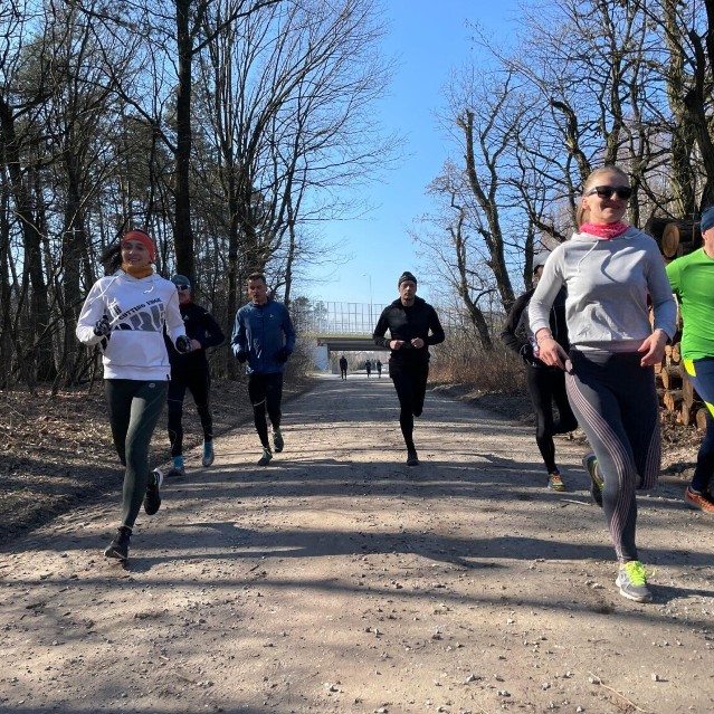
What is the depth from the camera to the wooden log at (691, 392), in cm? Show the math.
Opposite edges: (685, 374), (695, 403)
Actual size parallel to the image plane ≈ 35.9 cm
Size in the image = √((695 - 685)² + (403 - 374)²) = 31 px
Focal length ≈ 690 px
Distance = focal length · actual size / size in the image = 690 · 35.9 / 31 = 799.1 cm
